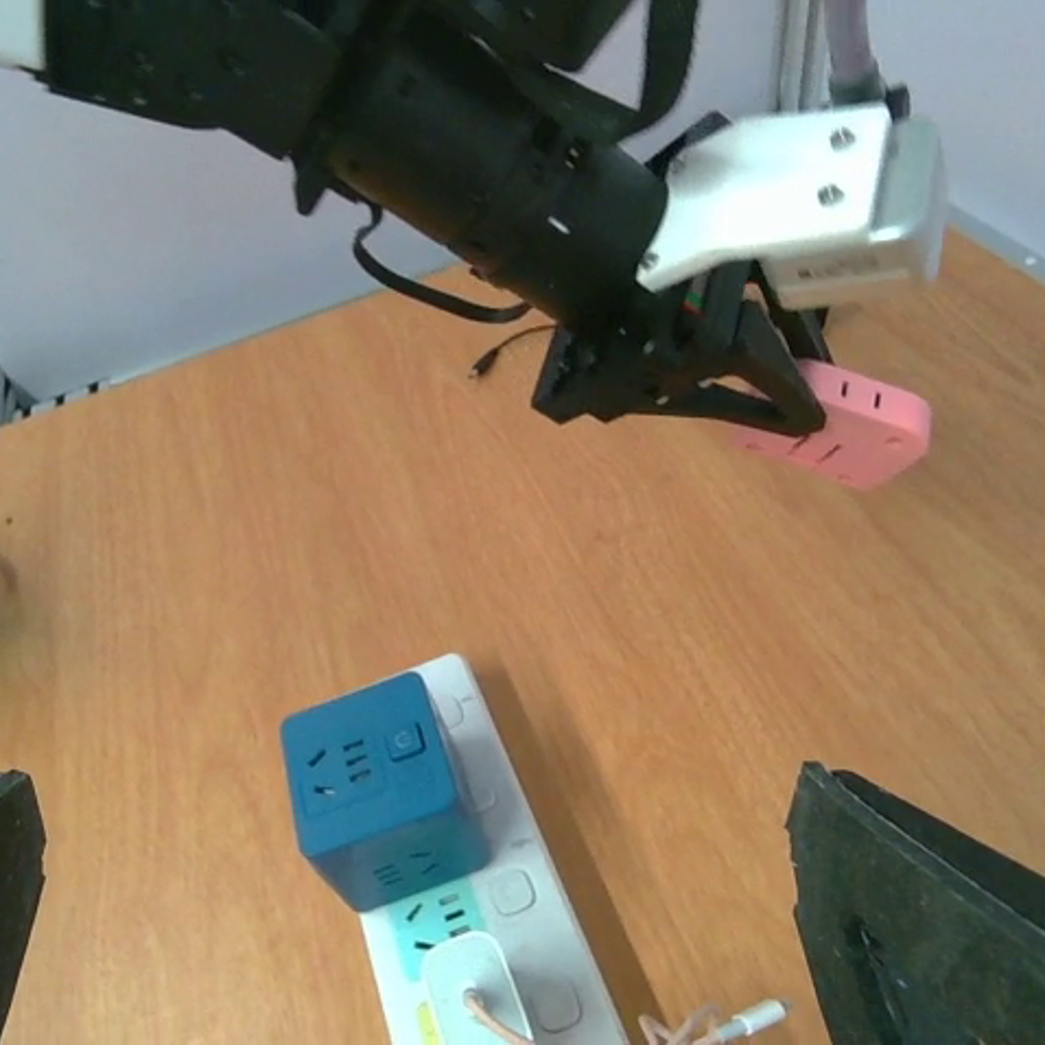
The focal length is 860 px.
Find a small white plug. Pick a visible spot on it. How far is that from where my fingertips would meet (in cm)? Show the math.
Where the fingertips would meet: at (412, 819), depth ≈ 9.5 cm
Small white plug: at (479, 987), depth ≈ 27.0 cm
Ahead = object depth - fingertip depth = 27.0 - 9.5 = 17.5 cm
Right of the fingertips ≈ 2.2 cm
Down from the fingertips ≈ 11.6 cm
Distance = sqrt(ahead^2 + right^2 + down^2) = sqrt(17.5^2 + 2.2^2 + 11.6^2) = 21.1 cm
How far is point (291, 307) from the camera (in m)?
0.76
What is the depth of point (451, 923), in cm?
32.5
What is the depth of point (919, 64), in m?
0.61
